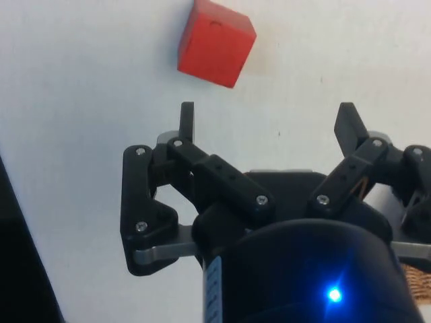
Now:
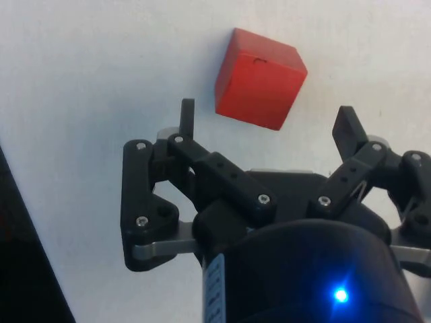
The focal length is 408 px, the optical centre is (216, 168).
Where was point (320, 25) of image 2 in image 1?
out of view
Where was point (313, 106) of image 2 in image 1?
[263, 69]
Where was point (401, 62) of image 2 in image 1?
[337, 33]
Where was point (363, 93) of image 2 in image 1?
[306, 59]
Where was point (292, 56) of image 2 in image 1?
[244, 22]
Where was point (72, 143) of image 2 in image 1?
[46, 95]
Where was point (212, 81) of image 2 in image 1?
[175, 42]
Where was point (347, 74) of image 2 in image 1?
[292, 42]
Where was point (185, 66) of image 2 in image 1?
[151, 28]
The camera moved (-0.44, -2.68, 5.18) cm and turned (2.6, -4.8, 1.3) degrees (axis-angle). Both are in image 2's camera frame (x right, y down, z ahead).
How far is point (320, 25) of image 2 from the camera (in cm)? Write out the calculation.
Same point in image 1: out of view, so can't triangulate
Depth: about 30.7 cm
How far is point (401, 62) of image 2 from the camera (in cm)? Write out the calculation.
Same point in image 1: (337, 33)
Lens distortion: small
Without the rotation = (337, 33) rotated by (-2.6, 4.8, -1.3) degrees = (370, 47)
Shift in x = 370 - 401 = -31 px
Pixels from centre = 370 - 216 = 154 px
Depth = (focal length * move right - pixels from centre * move ahead) / shift = (408 * (-0.44) - 154 * 5.18) / (-31) = (-179.52 - 797.72) / (-31) = -977.24 / (-31) = 31.5 cm
